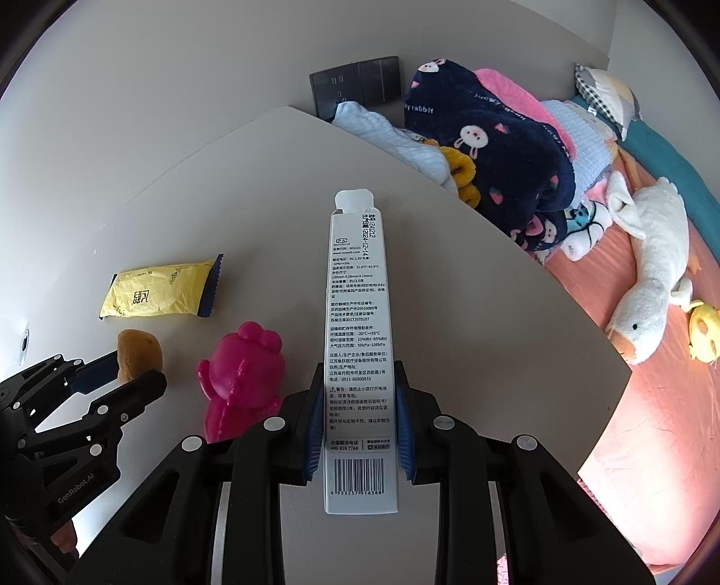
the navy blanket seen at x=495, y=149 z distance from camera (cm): 28.3
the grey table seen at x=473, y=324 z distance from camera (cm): 15.0
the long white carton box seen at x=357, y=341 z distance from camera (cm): 10.7
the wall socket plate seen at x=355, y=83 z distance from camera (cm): 33.6
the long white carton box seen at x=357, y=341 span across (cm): 2.6
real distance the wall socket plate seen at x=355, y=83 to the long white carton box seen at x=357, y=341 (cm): 42.8
